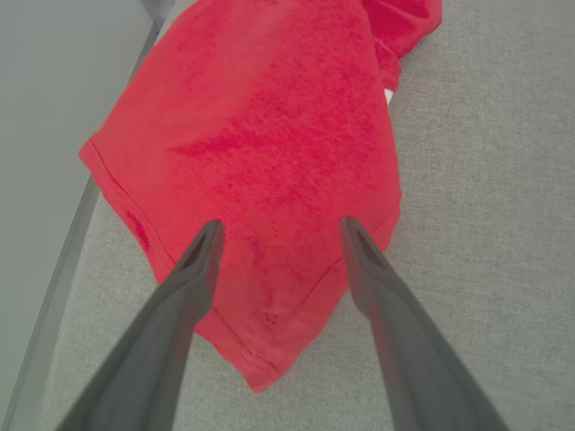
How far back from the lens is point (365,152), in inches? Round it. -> 6 in from the camera.
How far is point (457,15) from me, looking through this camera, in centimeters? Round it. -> Its depth is about 22 cm.
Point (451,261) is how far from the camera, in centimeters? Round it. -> I'd estimate 18 cm.
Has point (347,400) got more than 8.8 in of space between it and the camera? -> no
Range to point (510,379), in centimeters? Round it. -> Estimated at 16 cm.
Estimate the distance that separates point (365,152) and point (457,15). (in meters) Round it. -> About 0.17 m apart.
